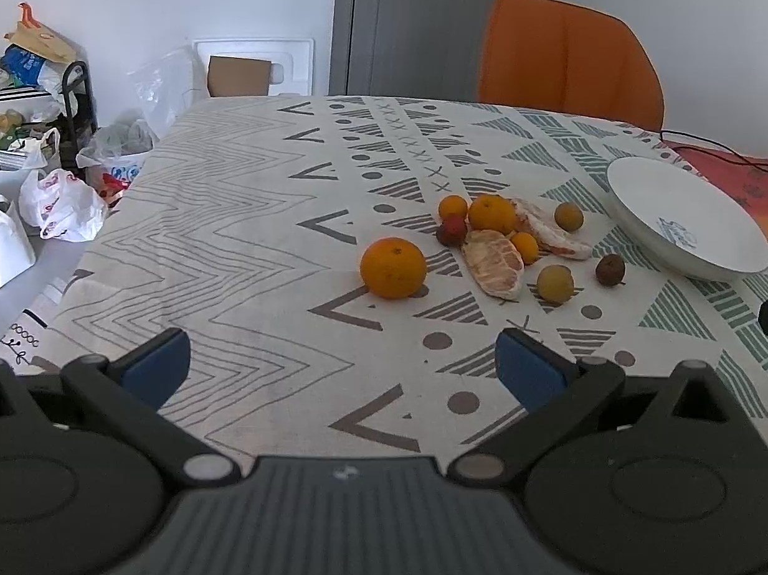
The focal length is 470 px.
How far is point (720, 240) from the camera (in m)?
0.383
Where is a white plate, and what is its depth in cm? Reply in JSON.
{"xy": [679, 215], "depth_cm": 42.2}
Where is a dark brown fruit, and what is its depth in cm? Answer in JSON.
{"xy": [610, 271], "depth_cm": 32.3}
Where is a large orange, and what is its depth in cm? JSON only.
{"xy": [392, 266], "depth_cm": 29.4}
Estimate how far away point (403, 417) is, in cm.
23.1
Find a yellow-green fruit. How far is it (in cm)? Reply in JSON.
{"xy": [555, 282], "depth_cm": 30.8}
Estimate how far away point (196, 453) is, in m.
0.062
